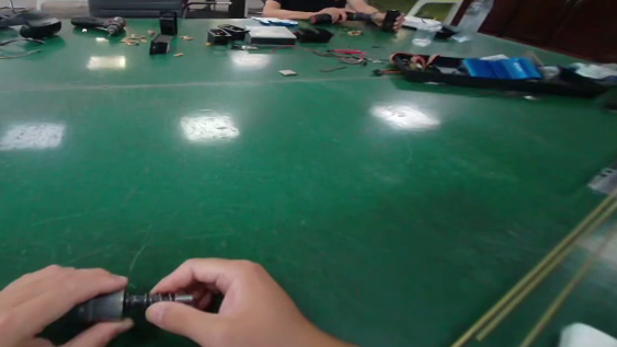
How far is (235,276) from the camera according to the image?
287 mm

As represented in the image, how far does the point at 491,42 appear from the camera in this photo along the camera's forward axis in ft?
4.775

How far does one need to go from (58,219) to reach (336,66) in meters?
0.824

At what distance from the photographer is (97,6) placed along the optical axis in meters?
1.190

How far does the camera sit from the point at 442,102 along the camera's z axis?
840 mm

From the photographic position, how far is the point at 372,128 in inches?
26.74

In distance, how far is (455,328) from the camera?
393 millimetres

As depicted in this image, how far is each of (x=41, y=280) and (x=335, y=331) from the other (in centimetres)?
24.6

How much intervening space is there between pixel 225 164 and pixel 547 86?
0.887 metres

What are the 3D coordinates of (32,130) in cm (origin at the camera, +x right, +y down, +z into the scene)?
(-44.8, -7.9, 46.2)

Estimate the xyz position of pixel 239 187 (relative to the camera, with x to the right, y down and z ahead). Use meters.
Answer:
(-0.091, 0.026, 0.470)

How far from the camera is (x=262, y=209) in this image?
0.448 meters

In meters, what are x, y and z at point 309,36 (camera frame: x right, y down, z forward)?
(0.020, -0.593, 1.089)

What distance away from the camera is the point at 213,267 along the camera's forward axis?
0.295m

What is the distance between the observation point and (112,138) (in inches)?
19.24

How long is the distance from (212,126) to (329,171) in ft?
0.707
